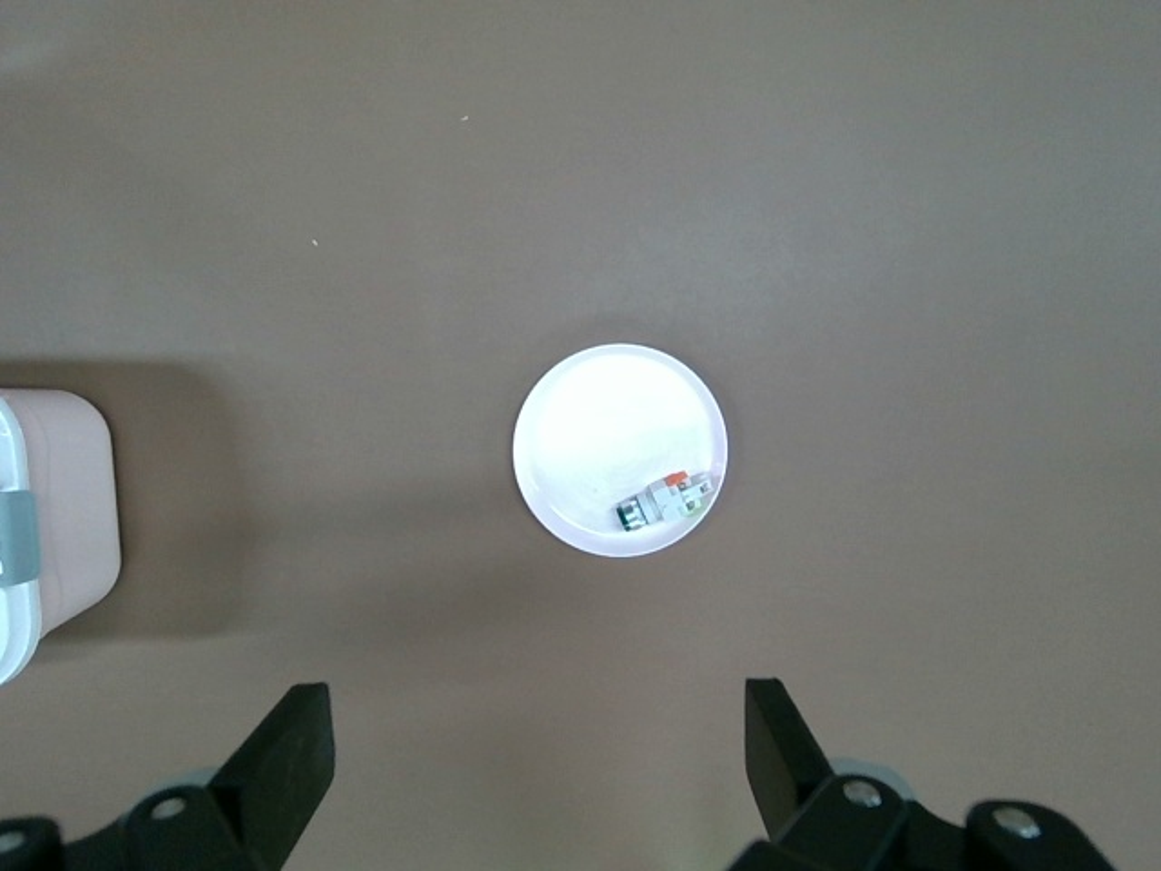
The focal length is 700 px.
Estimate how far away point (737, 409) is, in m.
0.618
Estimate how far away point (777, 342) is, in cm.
61.1
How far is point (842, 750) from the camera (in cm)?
65.0
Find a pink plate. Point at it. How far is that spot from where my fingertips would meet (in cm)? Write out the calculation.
Where the fingertips would meet: pixel (538, 694), depth ~ 16.4 cm
Pink plate: pixel (590, 436), depth ~ 61.7 cm
Ahead = object depth - fingertip depth = 61.7 - 16.4 = 45.3 cm
Right of the fingertips ~ 1.6 cm
Down from the fingertips ~ -6.1 cm
Distance = sqrt(ahead**2 + right**2 + down**2) = sqrt(45.3**2 + 1.6**2 + (-6.1)**2) = 45.7 cm
